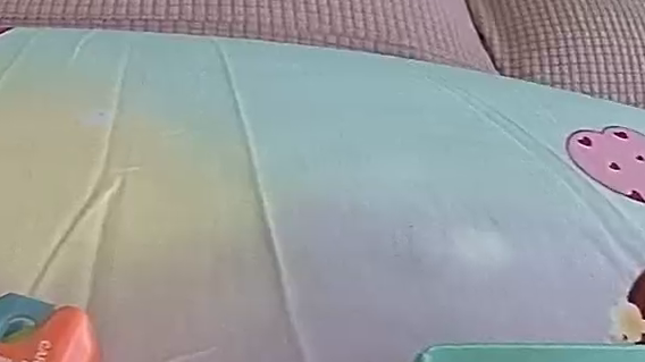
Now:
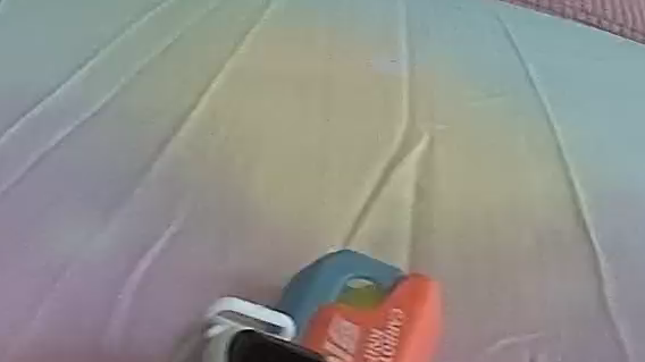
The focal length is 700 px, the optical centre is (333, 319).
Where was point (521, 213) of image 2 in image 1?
[205, 238]
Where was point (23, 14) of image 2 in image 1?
out of view
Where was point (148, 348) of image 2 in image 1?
out of view
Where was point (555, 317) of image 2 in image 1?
[230, 331]
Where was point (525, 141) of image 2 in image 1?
[220, 169]
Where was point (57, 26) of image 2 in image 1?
out of view
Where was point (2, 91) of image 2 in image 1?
out of view
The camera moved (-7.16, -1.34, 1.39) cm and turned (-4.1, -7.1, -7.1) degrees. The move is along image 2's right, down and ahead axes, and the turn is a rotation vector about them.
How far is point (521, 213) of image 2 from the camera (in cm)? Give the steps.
In image 1: (205, 238)
Lens distortion: too large to triangulate
Estimated depth: about 22.2 cm
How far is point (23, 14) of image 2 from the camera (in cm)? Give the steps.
In image 1: out of view, so can't triangulate
Estimated depth: about 24.6 cm
